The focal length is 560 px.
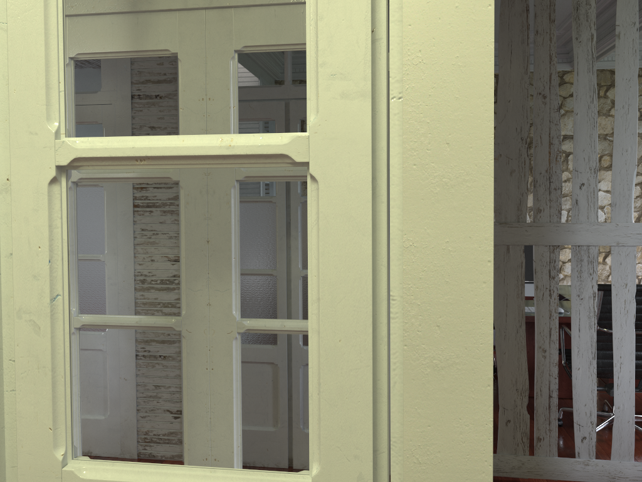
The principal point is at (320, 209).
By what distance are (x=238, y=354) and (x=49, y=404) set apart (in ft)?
2.92

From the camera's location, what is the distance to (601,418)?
3.81 meters

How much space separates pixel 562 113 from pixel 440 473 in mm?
5642

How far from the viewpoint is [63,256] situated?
747 millimetres

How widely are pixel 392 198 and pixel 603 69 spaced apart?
578 centimetres

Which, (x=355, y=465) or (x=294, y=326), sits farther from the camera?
(x=294, y=326)

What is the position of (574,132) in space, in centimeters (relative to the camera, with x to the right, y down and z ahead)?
(132, -40, 290)

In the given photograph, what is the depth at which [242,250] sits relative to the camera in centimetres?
316

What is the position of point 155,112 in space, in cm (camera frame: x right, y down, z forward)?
(-95, -56, 320)

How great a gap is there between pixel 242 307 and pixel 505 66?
195 centimetres

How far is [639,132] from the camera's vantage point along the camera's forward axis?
554 centimetres

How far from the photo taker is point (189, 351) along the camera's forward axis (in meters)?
1.61

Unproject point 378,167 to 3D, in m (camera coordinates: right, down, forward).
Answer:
(0.07, -0.05, 0.70)

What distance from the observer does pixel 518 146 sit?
2940 millimetres

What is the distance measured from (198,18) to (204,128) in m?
0.31

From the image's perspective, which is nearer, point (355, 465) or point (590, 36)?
point (355, 465)

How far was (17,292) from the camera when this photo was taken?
2.44 ft

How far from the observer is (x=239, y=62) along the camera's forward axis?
3129 millimetres

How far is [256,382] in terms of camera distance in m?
3.18

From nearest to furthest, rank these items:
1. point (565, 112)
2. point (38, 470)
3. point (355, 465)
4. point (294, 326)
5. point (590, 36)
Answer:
point (355, 465)
point (38, 470)
point (294, 326)
point (590, 36)
point (565, 112)

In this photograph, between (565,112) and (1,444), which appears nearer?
(1,444)

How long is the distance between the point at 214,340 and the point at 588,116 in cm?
230

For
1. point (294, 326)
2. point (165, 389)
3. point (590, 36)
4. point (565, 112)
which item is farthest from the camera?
point (565, 112)
